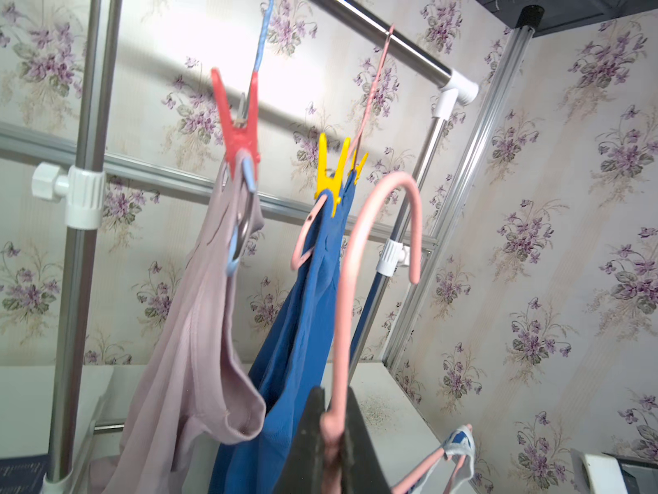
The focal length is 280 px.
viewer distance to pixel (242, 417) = 0.230 metres.
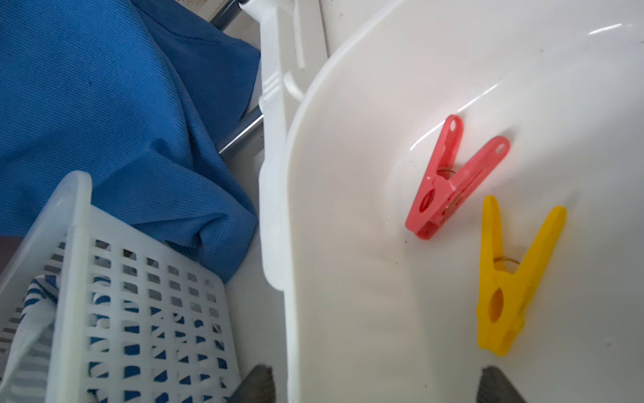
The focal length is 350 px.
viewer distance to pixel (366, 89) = 0.156 metres.
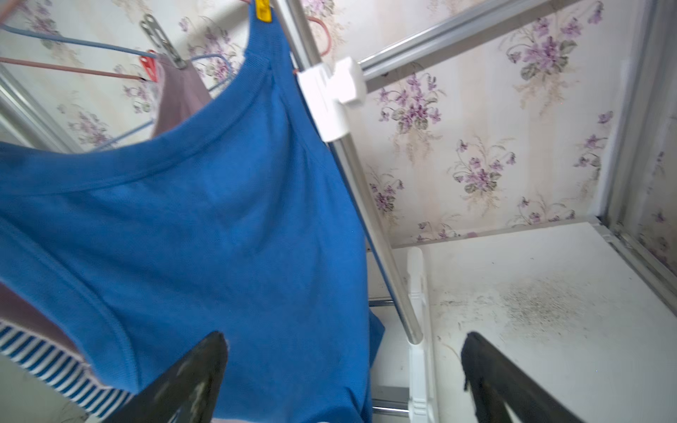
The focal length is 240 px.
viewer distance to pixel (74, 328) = 0.166 metres.
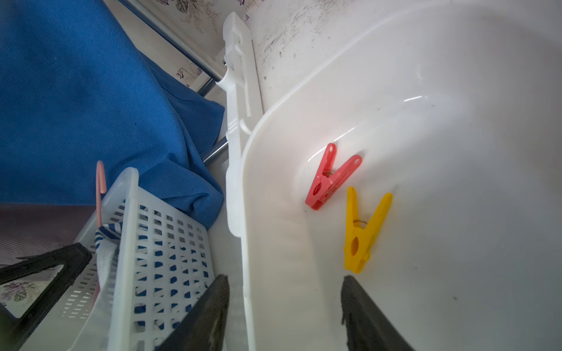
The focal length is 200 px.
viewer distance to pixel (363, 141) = 0.167 metres.
